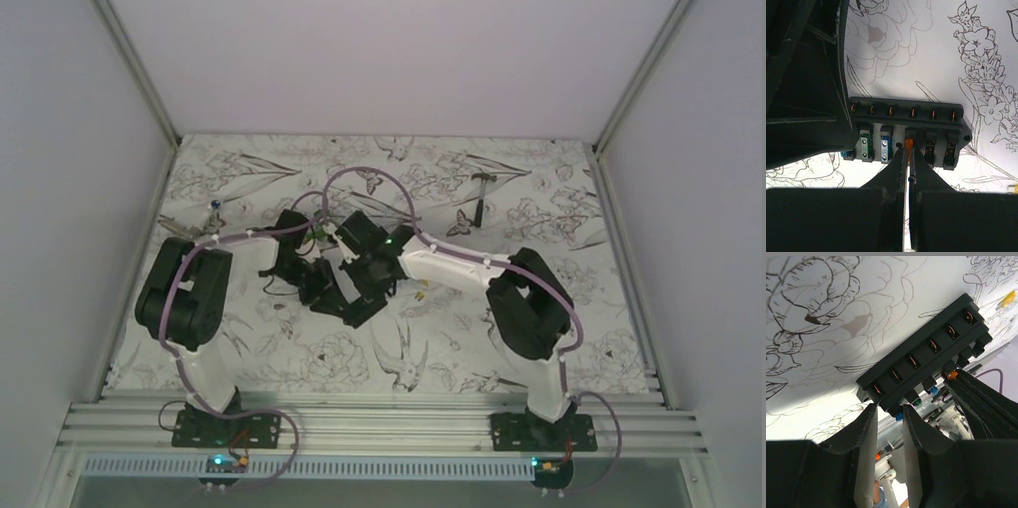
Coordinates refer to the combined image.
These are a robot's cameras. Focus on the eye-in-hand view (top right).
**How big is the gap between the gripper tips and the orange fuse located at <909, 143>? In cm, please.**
0.8 centimeters

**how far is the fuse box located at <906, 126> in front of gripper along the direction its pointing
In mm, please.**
14 millimeters

